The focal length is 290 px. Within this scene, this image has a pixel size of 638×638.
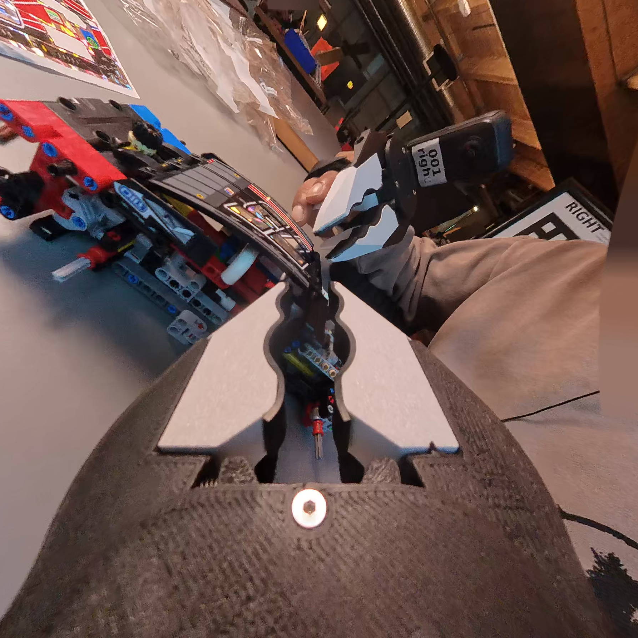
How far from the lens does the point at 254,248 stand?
0.451 feet

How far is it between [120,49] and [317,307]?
346 mm

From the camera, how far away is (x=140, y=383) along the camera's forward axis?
0.435ft

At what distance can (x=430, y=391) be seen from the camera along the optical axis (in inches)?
3.09

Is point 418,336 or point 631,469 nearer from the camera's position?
point 631,469

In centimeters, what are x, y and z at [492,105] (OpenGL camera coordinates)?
(295.4, 364.1, -487.9)

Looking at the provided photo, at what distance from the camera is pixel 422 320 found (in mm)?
521

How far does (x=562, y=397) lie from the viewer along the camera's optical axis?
277 mm

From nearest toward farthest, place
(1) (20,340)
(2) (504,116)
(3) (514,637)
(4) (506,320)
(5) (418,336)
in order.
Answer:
(3) (514,637), (1) (20,340), (2) (504,116), (4) (506,320), (5) (418,336)

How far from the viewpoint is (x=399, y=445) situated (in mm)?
66

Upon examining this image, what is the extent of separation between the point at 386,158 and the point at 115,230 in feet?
0.709

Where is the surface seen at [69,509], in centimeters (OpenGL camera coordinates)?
(-4.6, -3.5, -5.3)

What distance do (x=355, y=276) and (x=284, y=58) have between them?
8.769 feet

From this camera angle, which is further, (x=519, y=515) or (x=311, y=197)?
(x=311, y=197)

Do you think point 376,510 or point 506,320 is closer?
point 376,510

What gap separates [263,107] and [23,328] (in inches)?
18.59

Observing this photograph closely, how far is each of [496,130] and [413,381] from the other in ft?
0.779

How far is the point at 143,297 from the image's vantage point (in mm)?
157

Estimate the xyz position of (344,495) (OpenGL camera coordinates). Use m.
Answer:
(0.005, -0.032, -0.053)

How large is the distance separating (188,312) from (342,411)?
117 millimetres

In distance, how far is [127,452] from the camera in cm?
6.2

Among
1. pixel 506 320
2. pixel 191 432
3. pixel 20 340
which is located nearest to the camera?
pixel 191 432

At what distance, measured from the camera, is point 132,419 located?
0.069 metres
